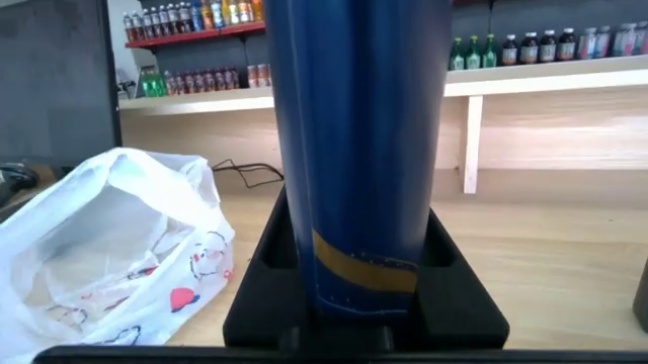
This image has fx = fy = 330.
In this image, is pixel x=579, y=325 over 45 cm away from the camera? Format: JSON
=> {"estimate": false}
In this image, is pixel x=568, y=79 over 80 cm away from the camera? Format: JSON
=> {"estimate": false}
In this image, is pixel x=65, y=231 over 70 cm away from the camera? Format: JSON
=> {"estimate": false}
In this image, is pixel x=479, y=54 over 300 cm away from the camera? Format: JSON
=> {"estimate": false}
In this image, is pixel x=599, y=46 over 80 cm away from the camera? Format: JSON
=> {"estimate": true}
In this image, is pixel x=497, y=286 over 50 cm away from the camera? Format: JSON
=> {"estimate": false}
